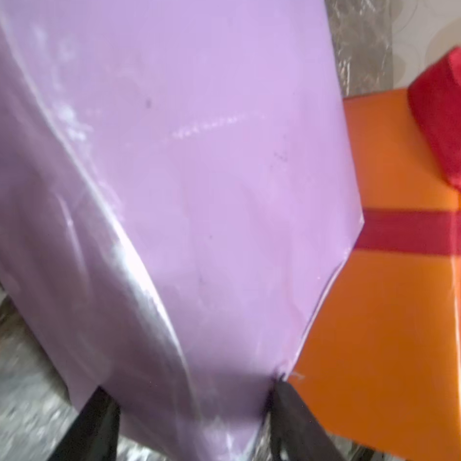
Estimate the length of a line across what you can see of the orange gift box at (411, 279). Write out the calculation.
Real size ~ 14.6 cm
Opposite edges: (378, 449), (438, 150)
Size in pixels = sqrt((438 - 378)**2 + (449 - 150)**2) = 305 px
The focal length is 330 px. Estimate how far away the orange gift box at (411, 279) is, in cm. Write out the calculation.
Depth = focal length * real size / size in pixels = 330 * 14.6 / 305 = 15.8 cm
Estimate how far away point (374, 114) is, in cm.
16.8
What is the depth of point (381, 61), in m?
0.502
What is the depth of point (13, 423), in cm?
11.3
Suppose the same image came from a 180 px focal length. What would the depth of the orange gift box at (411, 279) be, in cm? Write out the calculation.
Depth = focal length * real size / size in pixels = 180 * 14.6 / 305 = 8.6 cm
